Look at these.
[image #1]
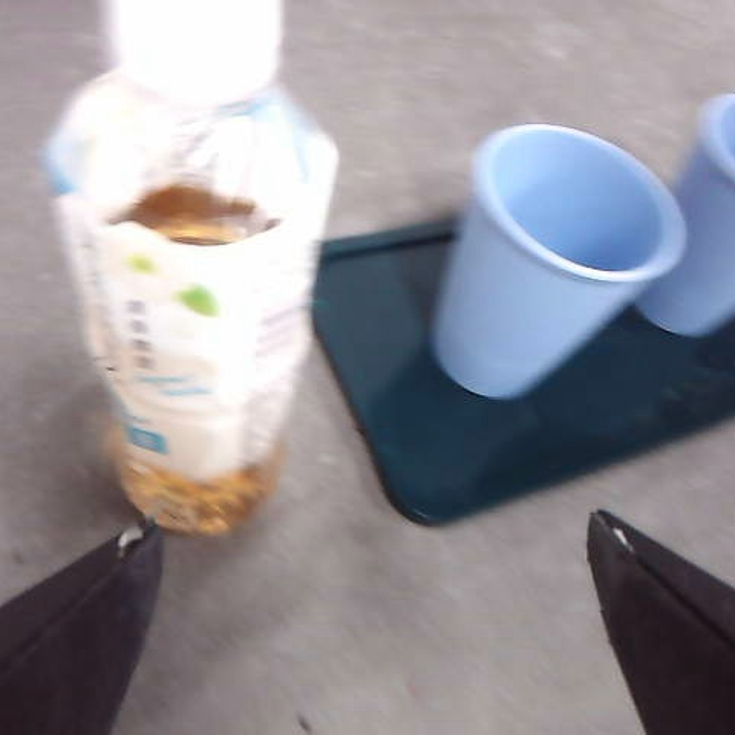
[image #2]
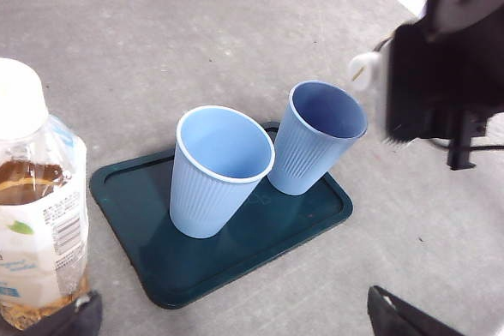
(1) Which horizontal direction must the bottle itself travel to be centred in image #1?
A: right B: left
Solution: A
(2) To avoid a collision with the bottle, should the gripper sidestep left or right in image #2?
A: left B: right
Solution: B
